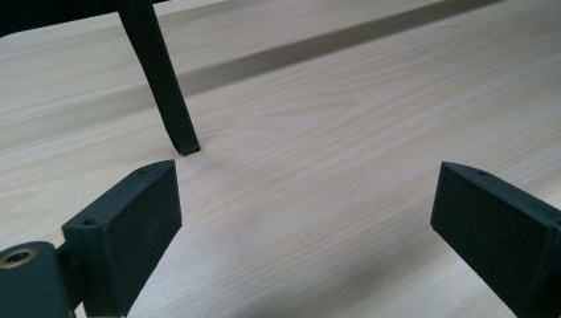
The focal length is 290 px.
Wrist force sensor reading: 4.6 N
<question>Pixel 406,160 further away than the table leg at 162,80? (Y/N)</question>
<answer>Y</answer>
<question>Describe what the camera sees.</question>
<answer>A pale surface with a wood-grain pattern fills most of the view. Two dark gripper fingers reach in from the lower left and lower right, with nothing held between them. A dark leg-like piece stands on the surface towards the upper left, and a soft shadow band crosses behind it.</answer>
<question>camera to pixel 441,48 longer than camera to pixel 85,252? (Y/N)</question>
<answer>Y</answer>
<question>i need the depth for pixel 410,203</question>
<answer>Depth: 15.9 cm.</answer>
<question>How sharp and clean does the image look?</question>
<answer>Slightly soft and grainy</answer>
<question>Give me the range from the camera to pixel 469,118.</question>
<answer>It's about 20.5 cm away.</answer>
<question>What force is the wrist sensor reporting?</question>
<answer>The wrist sensor is reporting 4.6 N.</answer>
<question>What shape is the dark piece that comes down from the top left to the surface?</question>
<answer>It is a long, straight, narrow bar.</answer>
